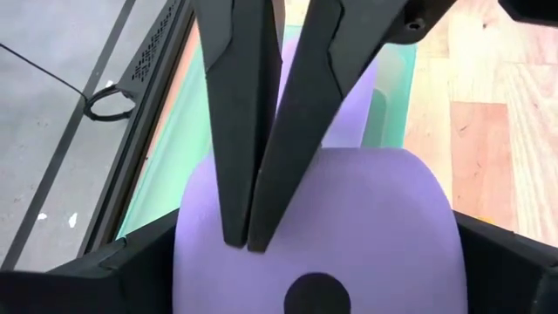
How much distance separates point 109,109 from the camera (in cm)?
147.3

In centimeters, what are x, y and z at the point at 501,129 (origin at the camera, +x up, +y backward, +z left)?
(2.8, -25.8, -20.3)

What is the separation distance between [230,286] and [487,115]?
0.30m

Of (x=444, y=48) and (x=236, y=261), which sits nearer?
(x=236, y=261)

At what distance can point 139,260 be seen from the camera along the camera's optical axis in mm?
66

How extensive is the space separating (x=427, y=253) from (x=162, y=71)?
0.37m

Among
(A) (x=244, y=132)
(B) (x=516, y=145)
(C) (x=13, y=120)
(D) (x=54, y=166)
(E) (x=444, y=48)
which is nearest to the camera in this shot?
(A) (x=244, y=132)

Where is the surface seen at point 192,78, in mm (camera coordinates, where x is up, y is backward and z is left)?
(101, -348, 110)

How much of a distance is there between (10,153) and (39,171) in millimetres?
252

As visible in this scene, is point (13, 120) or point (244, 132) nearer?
point (244, 132)

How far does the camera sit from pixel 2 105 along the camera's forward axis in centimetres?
162.1

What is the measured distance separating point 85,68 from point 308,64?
6.494ft

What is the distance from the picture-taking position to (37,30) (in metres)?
1.83

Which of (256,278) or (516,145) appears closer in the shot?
(256,278)

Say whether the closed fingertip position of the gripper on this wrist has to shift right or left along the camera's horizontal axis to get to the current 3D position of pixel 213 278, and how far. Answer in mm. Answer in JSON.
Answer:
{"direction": "left", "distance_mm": 26}

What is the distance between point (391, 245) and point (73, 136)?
1778mm

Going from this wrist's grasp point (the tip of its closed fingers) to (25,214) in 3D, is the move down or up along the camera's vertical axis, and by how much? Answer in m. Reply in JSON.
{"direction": "down", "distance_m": 0.237}

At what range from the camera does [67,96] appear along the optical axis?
1546 millimetres

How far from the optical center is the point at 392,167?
0.07 m

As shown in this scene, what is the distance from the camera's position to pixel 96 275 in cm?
5.6

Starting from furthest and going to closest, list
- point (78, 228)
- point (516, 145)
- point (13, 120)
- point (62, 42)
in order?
point (62, 42), point (13, 120), point (78, 228), point (516, 145)

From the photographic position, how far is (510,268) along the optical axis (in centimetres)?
6.5

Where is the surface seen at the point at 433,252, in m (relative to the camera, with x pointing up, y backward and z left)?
(-0.022, -0.065, -0.036)

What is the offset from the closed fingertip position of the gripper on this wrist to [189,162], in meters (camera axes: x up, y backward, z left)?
(0.016, -0.197, 0.110)

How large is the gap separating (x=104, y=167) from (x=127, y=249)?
151.5cm

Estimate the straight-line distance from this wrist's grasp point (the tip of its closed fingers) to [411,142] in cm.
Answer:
20.0

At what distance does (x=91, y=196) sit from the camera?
129.7 cm
